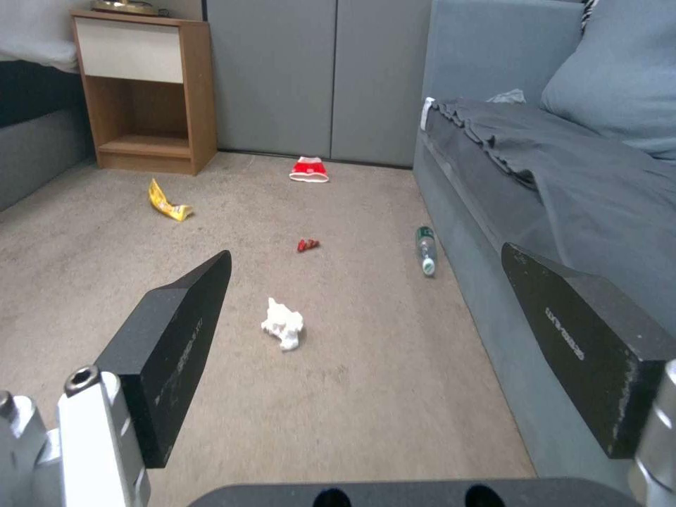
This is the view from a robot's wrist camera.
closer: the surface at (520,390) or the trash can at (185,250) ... trash can not found
depth at the crumpled tissue at (283,322) (millimetres) ... 684
